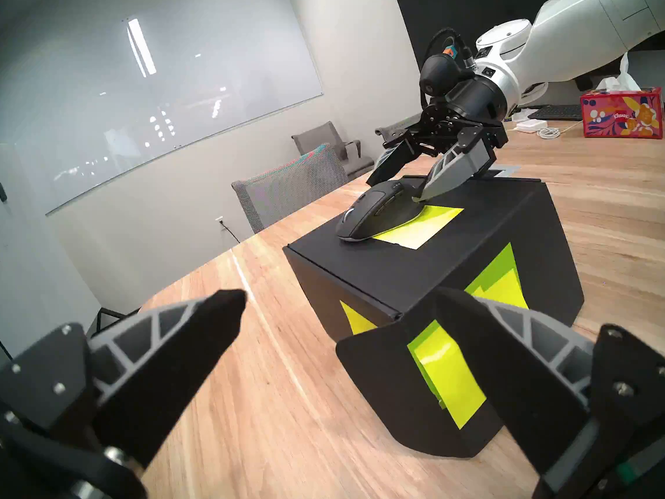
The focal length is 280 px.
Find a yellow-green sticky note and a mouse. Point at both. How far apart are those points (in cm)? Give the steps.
Yellow-green sticky note: at (433, 218), depth: about 28.4 cm
Mouse: at (386, 206), depth: about 29.2 cm
Difference across the image: about 4.8 cm
Depth difference = 29.2 - 28.4 = 0.8 cm
Total distance = sqrt(difference across the image^2 + depth difference^2) = sqrt(4.8^2 + 0.8^2) = 4.9 cm
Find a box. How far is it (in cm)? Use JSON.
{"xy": [612, 114], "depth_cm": 61.3}
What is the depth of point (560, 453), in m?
0.048
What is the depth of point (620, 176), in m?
0.478
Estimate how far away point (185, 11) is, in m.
2.119
